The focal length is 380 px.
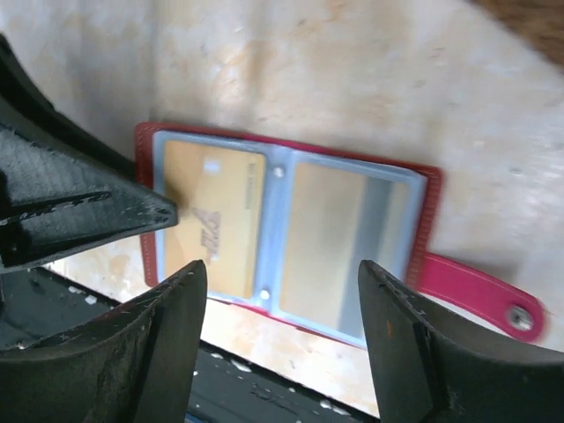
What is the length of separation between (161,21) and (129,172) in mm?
82

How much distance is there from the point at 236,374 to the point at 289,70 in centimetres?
19.1

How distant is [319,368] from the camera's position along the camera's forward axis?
0.227 m

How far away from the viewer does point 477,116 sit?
0.159 metres

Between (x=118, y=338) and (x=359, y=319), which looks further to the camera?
(x=359, y=319)

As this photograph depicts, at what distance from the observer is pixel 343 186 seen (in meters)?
0.184

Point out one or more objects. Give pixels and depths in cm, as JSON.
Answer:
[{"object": "gold credit card", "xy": [211, 221], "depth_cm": 21.0}, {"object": "card holder", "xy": [289, 221], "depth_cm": 19.9}]

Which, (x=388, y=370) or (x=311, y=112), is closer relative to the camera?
(x=388, y=370)

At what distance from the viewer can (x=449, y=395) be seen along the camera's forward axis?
0.065 meters

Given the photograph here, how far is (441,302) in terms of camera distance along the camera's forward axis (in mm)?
186

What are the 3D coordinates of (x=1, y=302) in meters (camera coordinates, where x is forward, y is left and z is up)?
(0.329, 0.240, -0.078)

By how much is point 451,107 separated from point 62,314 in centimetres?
30.9

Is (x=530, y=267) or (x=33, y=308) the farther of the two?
(x=33, y=308)

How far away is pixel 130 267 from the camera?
0.262 m

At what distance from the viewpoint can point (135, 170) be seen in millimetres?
215

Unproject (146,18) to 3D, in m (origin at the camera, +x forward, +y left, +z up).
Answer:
(0.205, 0.072, 0.103)

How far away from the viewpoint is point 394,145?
175 mm

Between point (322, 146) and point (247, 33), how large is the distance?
0.066 m
